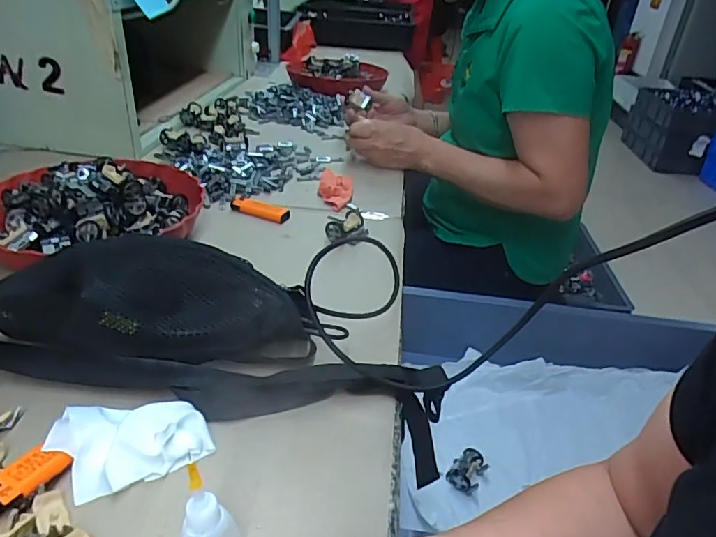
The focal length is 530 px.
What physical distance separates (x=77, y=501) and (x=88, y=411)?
2.63 inches

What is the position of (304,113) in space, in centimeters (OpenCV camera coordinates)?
(-11.0, -31.9, 108.2)

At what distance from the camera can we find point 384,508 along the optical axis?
355 millimetres

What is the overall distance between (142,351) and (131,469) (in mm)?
96

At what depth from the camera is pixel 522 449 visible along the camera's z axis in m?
0.74

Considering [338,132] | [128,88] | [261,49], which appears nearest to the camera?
[128,88]

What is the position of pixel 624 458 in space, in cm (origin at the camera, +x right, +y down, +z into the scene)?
(18.2, 13.0, 35.9)

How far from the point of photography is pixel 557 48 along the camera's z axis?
0.70m

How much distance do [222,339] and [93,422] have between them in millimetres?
108

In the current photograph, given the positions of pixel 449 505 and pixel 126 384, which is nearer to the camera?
pixel 126 384

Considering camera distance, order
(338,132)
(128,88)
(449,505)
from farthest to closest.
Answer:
(338,132) > (128,88) > (449,505)

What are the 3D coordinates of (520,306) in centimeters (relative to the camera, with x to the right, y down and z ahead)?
(25.6, 6.0, 82.6)

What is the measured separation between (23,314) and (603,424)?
750 millimetres

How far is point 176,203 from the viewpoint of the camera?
2.190 feet

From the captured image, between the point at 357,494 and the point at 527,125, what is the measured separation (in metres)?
0.56

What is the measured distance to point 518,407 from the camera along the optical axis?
79.3cm

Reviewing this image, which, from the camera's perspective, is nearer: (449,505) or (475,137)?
(449,505)

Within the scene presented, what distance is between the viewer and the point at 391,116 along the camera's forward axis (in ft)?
3.32

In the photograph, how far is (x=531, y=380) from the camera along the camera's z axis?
2.675 ft

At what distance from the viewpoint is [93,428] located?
1.239 feet

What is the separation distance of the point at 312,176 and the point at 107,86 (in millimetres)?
338

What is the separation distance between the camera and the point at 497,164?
0.82 meters

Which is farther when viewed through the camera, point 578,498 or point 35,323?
point 35,323
